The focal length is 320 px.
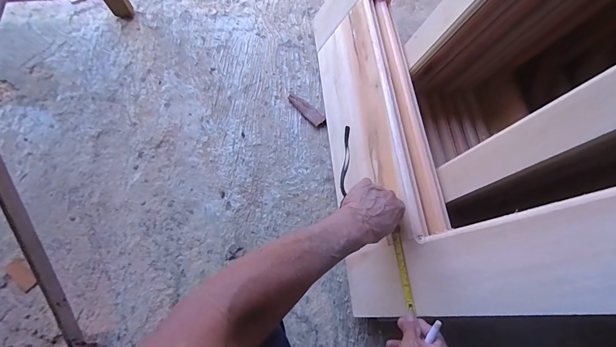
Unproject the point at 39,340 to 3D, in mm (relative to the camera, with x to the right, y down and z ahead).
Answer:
(-517, 323, 663)

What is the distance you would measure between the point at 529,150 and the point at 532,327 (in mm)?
420

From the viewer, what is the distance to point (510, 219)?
38.9 centimetres

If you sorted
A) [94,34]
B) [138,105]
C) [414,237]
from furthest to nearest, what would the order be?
1. [94,34]
2. [138,105]
3. [414,237]

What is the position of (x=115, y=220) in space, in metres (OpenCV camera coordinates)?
(-0.420, 0.103, 0.735)

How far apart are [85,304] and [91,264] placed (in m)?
0.077

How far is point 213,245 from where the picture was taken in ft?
2.324

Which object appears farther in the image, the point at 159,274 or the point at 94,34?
the point at 94,34

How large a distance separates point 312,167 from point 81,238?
51.8 centimetres

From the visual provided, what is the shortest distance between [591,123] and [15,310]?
1.010 m

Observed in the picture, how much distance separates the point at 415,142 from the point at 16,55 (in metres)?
1.073

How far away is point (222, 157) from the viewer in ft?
2.588

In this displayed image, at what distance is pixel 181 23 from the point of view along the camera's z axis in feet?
3.072

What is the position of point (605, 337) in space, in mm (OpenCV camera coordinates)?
(600, 329, 614)

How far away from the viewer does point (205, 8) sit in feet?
3.148

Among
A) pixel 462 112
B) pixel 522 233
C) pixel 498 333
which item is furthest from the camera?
pixel 462 112

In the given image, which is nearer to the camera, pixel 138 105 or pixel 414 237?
pixel 414 237

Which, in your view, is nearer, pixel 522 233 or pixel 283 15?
pixel 522 233

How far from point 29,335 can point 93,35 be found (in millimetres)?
755

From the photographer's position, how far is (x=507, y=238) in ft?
1.280

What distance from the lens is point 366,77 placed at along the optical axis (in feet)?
2.205

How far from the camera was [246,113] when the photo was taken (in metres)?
0.830

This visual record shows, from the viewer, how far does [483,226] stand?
0.422 meters
